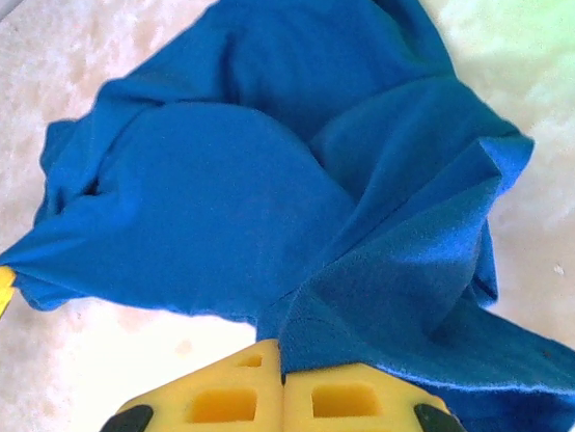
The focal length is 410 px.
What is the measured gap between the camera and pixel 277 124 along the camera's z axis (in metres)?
0.280

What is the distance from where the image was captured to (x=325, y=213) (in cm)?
24.6

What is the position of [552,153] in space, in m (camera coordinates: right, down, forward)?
(0.140, -0.033, 0.217)

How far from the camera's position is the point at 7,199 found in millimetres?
572

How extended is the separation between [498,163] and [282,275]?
0.138m

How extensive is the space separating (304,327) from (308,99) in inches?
9.12

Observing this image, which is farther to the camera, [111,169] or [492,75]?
[111,169]

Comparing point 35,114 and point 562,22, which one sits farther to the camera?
point 35,114

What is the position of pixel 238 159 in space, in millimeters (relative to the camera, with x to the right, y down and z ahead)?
(-35, -41, 292)

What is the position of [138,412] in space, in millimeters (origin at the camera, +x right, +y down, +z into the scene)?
(-23, 30, 61)

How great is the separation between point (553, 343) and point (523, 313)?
0.030m

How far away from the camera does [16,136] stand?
1.927 feet

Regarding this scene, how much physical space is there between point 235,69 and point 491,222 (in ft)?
0.745

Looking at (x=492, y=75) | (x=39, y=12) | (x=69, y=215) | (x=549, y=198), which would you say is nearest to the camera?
(x=549, y=198)

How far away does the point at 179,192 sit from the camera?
323 mm

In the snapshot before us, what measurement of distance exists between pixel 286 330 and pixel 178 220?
0.254 metres

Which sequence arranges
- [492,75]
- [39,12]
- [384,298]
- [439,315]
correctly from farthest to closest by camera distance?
[39,12] > [492,75] > [439,315] > [384,298]

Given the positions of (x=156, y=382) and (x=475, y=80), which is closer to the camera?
(x=475, y=80)

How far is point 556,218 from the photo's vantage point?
0.696 ft

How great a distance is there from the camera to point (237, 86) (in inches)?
13.02

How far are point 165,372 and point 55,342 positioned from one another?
7.27 inches

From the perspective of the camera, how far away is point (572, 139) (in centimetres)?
21.3

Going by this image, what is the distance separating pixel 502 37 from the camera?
0.237 m
